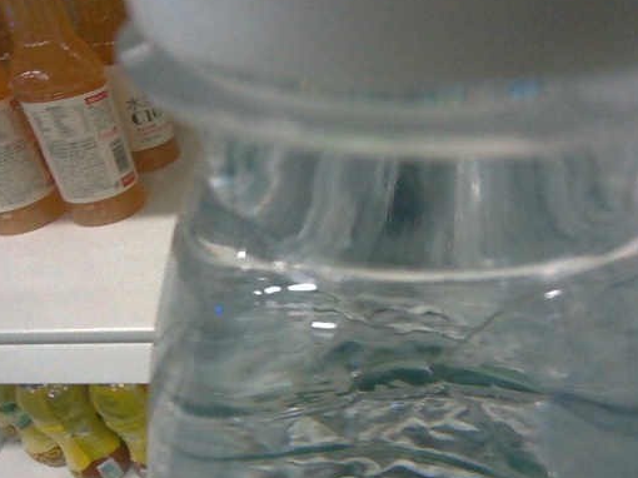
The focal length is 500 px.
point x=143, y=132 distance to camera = 473 mm.
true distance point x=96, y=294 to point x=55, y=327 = 34 mm.
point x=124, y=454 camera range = 548 mm.
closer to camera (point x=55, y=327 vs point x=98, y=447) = Point x=55, y=327.
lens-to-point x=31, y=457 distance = 590 mm.
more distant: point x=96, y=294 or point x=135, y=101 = Point x=135, y=101.
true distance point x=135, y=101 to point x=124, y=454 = 381 mm.
